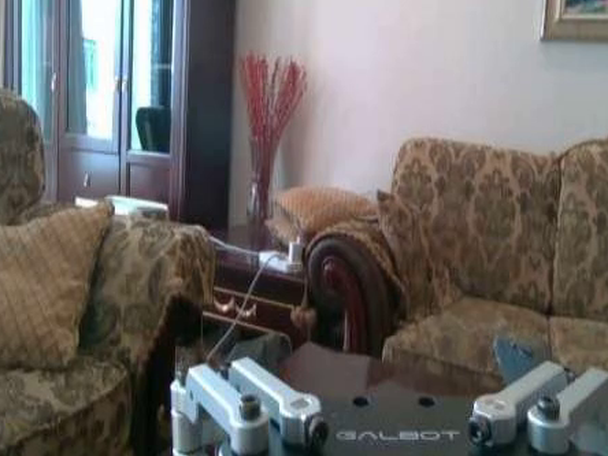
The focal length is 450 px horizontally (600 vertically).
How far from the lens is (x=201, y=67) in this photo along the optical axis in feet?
8.327

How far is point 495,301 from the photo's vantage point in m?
1.732

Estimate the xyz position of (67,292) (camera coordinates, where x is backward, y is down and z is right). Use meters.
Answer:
(-1.172, 0.115, -0.568)

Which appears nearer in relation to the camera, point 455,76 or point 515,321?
point 515,321

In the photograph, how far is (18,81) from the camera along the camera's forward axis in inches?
122.04

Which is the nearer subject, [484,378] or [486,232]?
[484,378]

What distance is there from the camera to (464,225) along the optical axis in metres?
1.859

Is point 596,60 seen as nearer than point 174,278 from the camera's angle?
No

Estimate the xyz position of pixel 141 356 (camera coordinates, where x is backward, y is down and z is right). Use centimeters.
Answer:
(-116.6, 23.5, -39.1)

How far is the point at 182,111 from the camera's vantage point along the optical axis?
246.9 cm

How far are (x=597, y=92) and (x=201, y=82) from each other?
6.660 feet

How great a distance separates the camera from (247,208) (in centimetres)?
255.4

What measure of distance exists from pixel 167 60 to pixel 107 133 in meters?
0.531

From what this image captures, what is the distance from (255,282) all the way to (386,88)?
1.100 m

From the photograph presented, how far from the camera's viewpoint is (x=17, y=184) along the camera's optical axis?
1491 mm

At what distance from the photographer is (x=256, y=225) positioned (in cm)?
249.6

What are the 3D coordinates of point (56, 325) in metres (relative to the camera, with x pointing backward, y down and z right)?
(-1.111, 0.165, -0.561)

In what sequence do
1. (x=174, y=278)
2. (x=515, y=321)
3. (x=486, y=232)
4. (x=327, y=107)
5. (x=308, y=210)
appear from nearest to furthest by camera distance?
(x=174, y=278) < (x=515, y=321) < (x=486, y=232) < (x=308, y=210) < (x=327, y=107)

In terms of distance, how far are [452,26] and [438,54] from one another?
0.121 m

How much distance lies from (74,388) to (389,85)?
1795 millimetres

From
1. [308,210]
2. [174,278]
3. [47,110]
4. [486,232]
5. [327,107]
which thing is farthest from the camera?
[47,110]

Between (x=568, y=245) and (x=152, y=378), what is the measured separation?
1543mm

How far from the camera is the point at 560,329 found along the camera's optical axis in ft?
4.822
